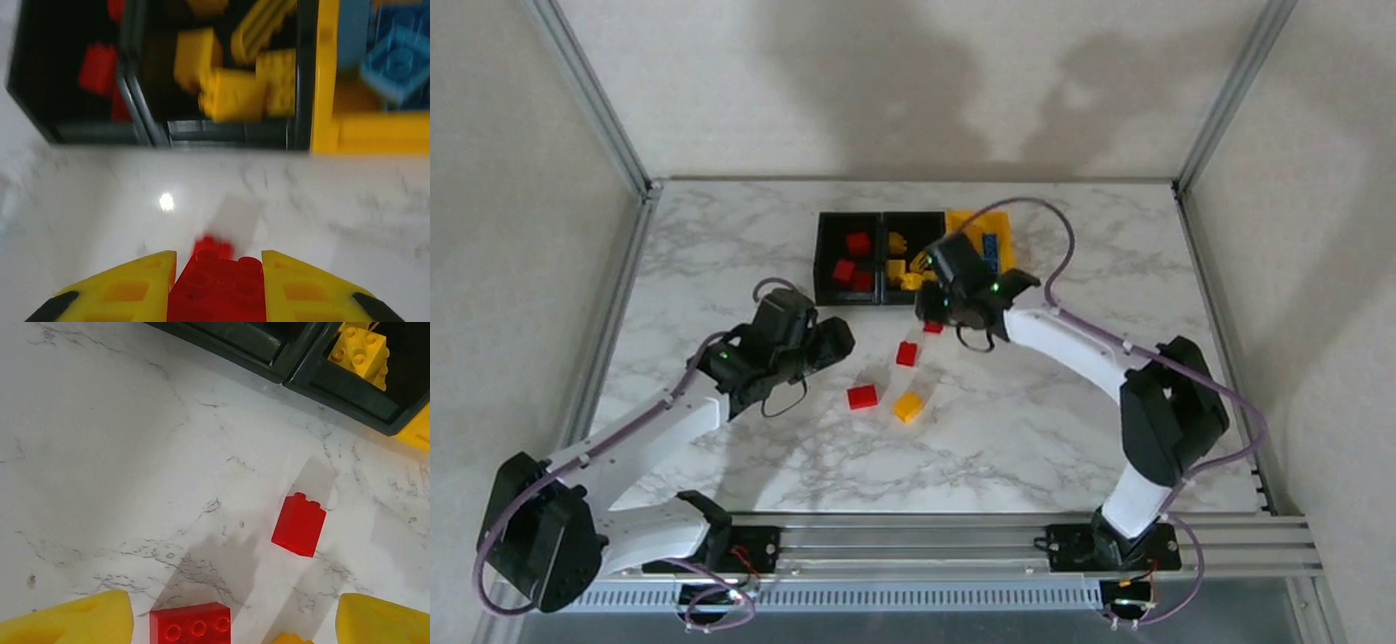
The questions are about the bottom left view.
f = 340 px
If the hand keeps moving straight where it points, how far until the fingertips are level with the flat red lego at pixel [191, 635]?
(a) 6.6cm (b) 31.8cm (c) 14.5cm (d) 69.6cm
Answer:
(a)
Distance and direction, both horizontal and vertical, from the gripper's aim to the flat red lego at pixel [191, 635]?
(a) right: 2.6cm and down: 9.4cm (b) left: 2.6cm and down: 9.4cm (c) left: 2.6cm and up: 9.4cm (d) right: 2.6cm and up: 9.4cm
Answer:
(b)
